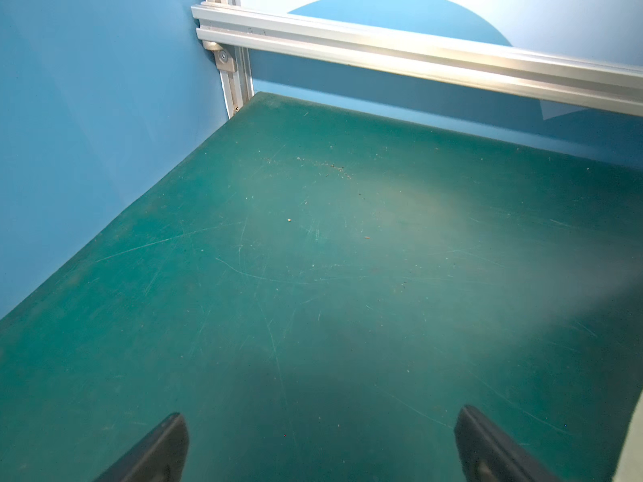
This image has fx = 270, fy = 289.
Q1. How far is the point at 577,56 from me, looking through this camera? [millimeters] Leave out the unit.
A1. 296

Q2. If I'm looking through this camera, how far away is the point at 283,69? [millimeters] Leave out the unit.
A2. 362

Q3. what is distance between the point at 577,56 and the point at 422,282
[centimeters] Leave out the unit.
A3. 30.9

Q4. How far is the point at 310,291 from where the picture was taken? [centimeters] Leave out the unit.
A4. 19.0

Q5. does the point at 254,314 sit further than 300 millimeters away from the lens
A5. No

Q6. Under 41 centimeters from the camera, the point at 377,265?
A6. Yes

